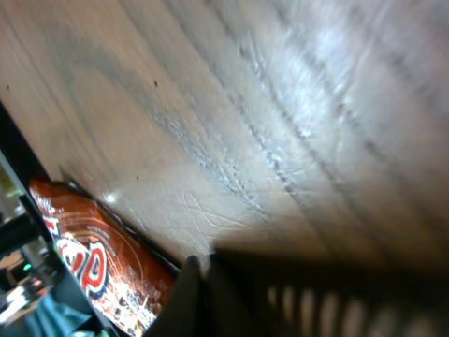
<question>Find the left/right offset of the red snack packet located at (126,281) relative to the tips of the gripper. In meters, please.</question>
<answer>0.033 meters to the left.</answer>
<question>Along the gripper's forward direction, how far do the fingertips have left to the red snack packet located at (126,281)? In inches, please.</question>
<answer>0.9 inches.</answer>
